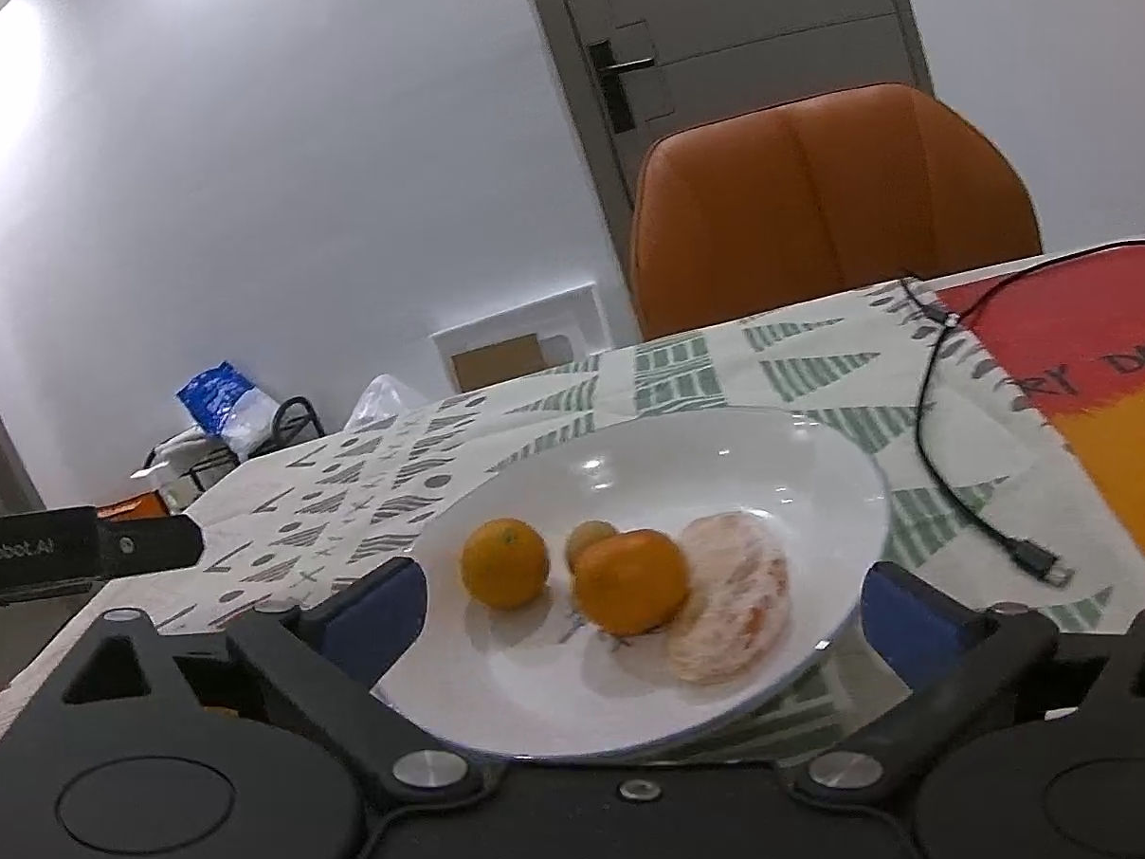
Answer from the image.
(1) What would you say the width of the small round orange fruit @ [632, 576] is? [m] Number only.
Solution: 0.044
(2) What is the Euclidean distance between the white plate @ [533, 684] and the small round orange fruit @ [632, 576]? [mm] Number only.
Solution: 60
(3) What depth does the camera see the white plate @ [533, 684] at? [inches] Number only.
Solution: 10.1
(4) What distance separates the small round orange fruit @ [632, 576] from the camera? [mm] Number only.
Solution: 252
